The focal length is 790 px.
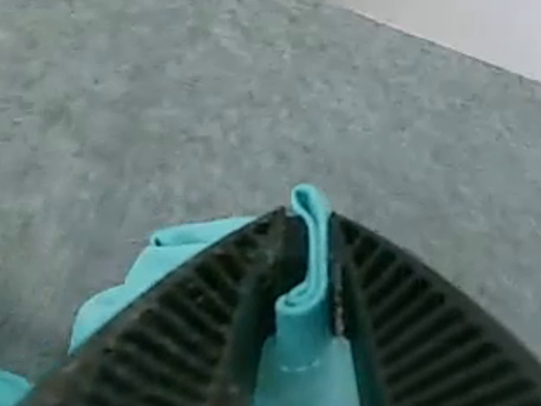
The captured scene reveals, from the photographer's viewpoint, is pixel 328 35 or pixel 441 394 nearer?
pixel 441 394

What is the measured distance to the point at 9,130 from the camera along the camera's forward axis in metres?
0.427

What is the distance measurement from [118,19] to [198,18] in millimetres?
50

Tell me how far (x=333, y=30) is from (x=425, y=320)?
448 millimetres

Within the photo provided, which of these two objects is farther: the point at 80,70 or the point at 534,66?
the point at 534,66

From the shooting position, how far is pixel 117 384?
9.7 centimetres

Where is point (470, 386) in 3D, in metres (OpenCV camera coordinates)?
(0.024, 0.022, 0.094)

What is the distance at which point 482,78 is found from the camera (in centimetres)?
56.5

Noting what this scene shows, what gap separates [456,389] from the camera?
94mm

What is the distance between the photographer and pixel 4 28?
44.8cm

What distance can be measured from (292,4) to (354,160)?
118 millimetres

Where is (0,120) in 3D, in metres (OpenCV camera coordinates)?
(-0.139, -0.044, 0.428)

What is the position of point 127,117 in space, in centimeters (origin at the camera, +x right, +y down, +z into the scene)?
(-8.0, -4.9, 45.3)

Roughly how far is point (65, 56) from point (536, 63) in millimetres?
462

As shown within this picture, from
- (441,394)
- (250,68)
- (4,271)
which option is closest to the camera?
(441,394)

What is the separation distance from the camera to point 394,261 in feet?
0.387

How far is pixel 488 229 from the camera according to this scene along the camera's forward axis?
0.514 meters

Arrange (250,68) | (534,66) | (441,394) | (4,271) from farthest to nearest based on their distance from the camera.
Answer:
(534,66) → (250,68) → (4,271) → (441,394)

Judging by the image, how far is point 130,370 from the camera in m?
0.099

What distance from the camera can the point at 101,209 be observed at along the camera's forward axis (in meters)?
0.429

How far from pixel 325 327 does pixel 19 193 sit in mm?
319

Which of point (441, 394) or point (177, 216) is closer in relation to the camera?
point (441, 394)
